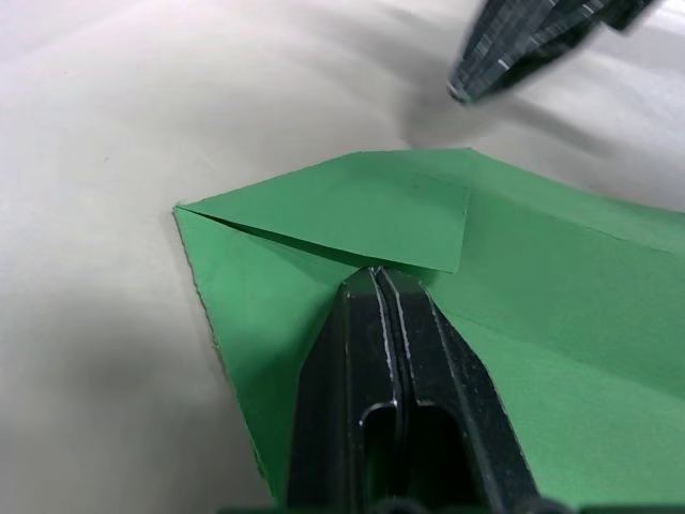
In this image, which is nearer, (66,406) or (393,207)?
(66,406)

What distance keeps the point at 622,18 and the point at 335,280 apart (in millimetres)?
128

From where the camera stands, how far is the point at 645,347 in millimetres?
98

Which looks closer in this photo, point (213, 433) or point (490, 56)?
point (213, 433)

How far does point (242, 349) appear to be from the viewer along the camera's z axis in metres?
0.09

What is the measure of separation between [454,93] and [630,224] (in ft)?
0.22

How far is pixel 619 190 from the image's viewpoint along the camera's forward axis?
145 millimetres

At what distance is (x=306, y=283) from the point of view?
0.10 metres

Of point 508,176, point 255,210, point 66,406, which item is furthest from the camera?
point 508,176

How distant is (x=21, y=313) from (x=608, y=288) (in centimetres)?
13.9

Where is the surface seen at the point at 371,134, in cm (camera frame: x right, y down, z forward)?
(1.0, -4.0, 14.0)

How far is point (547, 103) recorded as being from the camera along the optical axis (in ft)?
0.56

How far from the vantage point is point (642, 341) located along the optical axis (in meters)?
0.10

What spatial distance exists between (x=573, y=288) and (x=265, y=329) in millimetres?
77

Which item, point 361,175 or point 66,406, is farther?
point 361,175

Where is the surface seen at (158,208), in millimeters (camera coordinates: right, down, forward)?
(-49, -13, 112)

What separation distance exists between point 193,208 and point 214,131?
34mm

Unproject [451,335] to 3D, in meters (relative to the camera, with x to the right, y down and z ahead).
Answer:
(0.018, 0.013, 0.069)

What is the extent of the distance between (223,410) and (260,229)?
42 millimetres

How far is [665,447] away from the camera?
84 mm

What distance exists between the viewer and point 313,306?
0.10m

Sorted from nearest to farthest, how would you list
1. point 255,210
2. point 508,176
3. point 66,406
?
point 66,406
point 255,210
point 508,176

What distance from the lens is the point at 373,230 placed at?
0.11 metres
